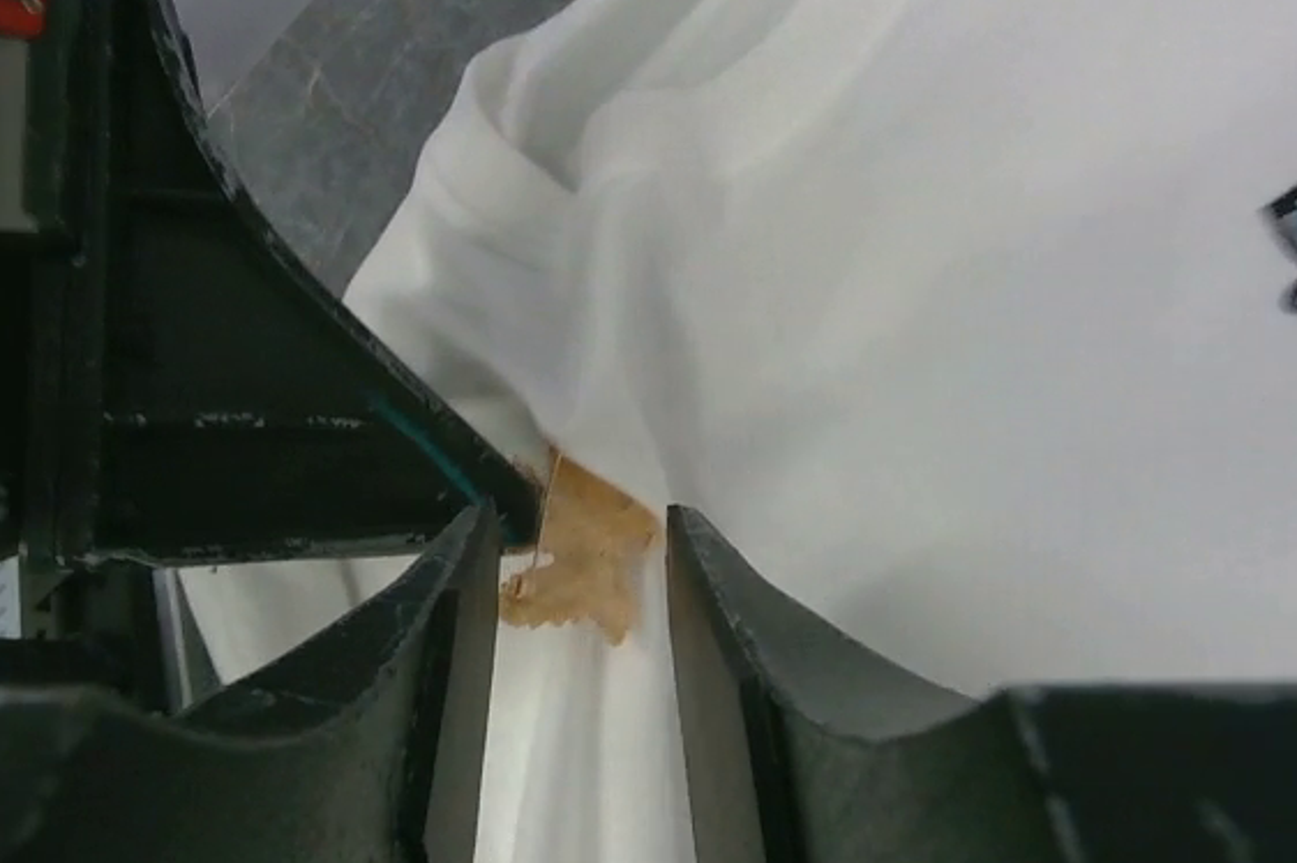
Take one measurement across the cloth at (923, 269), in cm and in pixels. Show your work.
Real size ~ 22.5 cm
Edges: (363, 269), (1291, 269)
Size in the image = 1291 - 363 = 928 px
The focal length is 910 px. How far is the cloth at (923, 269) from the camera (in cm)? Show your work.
Depth = focal length * real size / size in the image = 910 * 22.5 / 928 = 22.1 cm
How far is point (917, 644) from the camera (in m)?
0.179
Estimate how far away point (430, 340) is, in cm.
24.0
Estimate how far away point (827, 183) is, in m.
0.218
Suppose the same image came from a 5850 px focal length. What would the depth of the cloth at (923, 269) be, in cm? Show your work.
Depth = focal length * real size / size in the image = 5850 * 22.5 / 928 = 141.8 cm
